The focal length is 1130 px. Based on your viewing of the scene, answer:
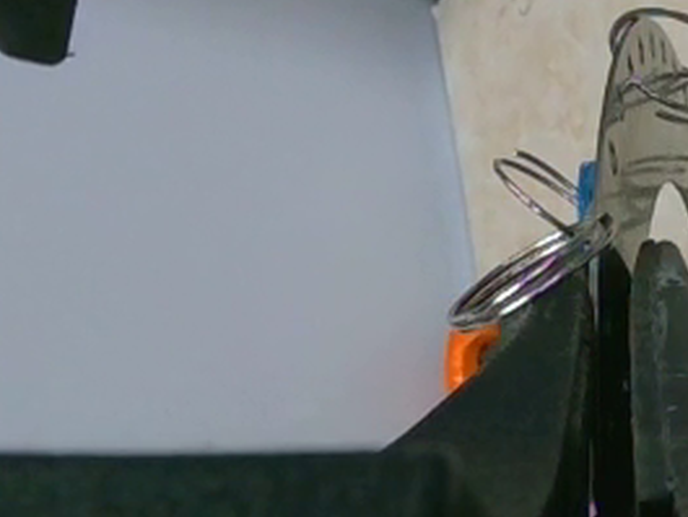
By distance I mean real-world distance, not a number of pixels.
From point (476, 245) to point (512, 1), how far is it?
0.199 metres

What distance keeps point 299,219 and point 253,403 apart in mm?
153

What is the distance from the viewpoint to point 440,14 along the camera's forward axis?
1.008 metres

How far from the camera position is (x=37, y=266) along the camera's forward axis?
0.839 m

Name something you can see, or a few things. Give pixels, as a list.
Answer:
- keyring [639,115]

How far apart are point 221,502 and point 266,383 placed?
81.7cm

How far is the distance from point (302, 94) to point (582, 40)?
0.281 m

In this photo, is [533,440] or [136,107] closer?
[533,440]

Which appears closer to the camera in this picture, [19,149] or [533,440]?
[533,440]

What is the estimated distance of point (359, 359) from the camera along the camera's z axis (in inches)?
34.75

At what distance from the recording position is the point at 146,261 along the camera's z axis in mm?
863

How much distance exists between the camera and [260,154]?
0.932 metres

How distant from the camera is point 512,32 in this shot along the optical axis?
2.873ft

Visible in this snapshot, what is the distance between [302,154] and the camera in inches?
37.14

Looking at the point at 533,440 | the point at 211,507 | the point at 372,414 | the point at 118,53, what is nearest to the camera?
the point at 211,507

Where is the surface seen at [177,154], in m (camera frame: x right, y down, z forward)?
(-0.122, -0.081, 0.908)

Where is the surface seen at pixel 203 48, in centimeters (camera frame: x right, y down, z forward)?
(-11.0, -17.3, 95.4)

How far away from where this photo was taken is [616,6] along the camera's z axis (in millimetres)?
732
